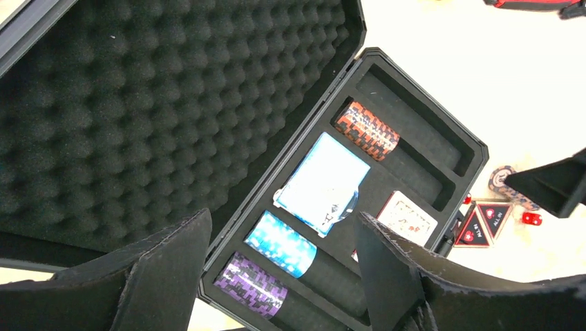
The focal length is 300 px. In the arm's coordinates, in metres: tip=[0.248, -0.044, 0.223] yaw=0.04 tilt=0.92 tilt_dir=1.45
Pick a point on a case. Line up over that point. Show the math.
Case: at (173, 99)
Where the gripper would land: (255, 200)
Offset right in the picture ≈ -0.069 m
Offset up in the picture ≈ 0.079 m
Picture right, in the arm's axes = (cos(yaw), sin(yaw)) = (cos(0.04), sin(0.04)) = (0.999, 0.040)
Picture up, in the arm's axes = (-sin(yaw), cos(yaw)) = (-0.040, 0.999)
Move = offset right * picture right + offset up * picture up = -0.069 * (0.999, 0.040) + 0.079 * (-0.040, 0.999) = (-0.072, 0.076) m
New position = tip + move = (0.248, -0.044) + (-0.072, 0.076) = (0.176, 0.032) m
Length of the move = sqrt((-0.072)^2 + 0.076^2) = 0.105 m
Lined up before moving (within 0.02 m)? 0.105 >= 0.02, so no
